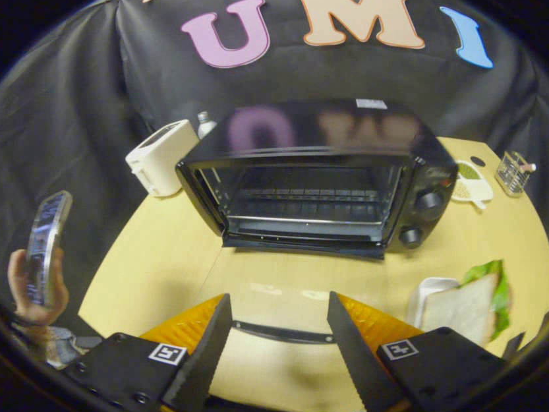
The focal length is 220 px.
1. Taking 0.4 m as the threshold, is the surface at 333,283 beyond it from the camera?
A. Yes B. No
B
2. Estimate the real-world distance between the surface at 447,188 and the surface at 118,196.
A. 0.125 m B. 0.986 m C. 0.495 m D. 0.249 m
B
3. Please tell me whether the surface at 447,188 or the surface at 316,118 is farther from the camera.
A. the surface at 447,188 B. the surface at 316,118
B
4. Can you tell how far the surface at 206,316 is from the camera?
A. 0.050 m B. 0.228 m C. 0.107 m
C
5. The surface at 118,196 or the surface at 419,220: which one is farther away from the camera?
A. the surface at 118,196 B. the surface at 419,220
A
6. Based on this photo, what's the distance between the surface at 206,316 and the surface at 421,161?
A. 0.090 m B. 0.056 m C. 0.147 m D. 0.239 m
D
